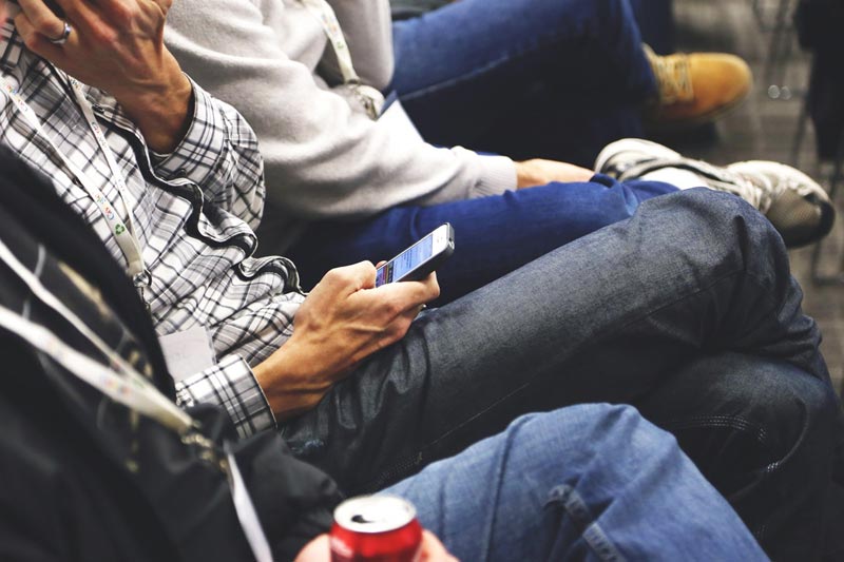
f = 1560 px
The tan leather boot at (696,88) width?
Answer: 0.11 m.
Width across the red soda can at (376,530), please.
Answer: 0.06 m.
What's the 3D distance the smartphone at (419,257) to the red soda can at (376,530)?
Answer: 0.48 m.
